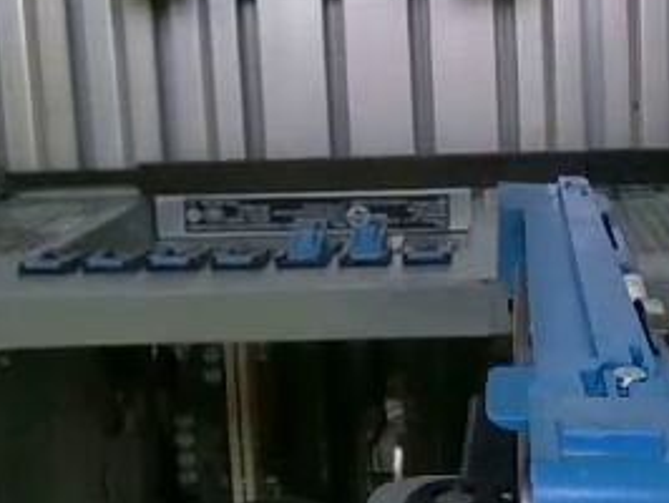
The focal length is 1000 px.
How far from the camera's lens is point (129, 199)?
45.8cm

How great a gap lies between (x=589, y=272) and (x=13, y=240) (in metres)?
0.265

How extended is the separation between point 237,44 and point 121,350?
143 mm

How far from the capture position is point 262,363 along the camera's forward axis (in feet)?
1.545

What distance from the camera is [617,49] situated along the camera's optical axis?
43.5 cm

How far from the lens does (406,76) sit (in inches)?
17.79

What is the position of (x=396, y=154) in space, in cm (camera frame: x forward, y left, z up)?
(46.0, -2.9, 4.5)

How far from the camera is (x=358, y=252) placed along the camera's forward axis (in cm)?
32.9

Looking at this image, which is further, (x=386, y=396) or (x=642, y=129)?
(x=386, y=396)

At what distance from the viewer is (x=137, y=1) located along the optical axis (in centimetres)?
46.3

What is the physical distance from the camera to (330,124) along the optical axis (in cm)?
46.2

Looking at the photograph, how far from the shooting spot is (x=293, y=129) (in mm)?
465

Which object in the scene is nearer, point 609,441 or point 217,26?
point 609,441

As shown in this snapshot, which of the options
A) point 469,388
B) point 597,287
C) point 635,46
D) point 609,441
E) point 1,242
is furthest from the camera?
point 469,388

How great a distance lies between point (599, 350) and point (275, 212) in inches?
12.34

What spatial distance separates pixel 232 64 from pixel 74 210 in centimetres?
9.3

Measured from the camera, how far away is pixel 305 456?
483 millimetres

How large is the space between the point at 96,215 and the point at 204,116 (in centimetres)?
7.1

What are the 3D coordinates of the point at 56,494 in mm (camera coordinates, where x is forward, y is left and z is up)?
(390, 97, -86)

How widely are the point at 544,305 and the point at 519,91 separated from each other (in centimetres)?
28.4

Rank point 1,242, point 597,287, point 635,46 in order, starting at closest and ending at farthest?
point 597,287, point 1,242, point 635,46

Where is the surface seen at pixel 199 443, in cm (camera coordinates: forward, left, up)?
(48.7, 5.9, -8.7)

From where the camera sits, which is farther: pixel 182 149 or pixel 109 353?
pixel 182 149
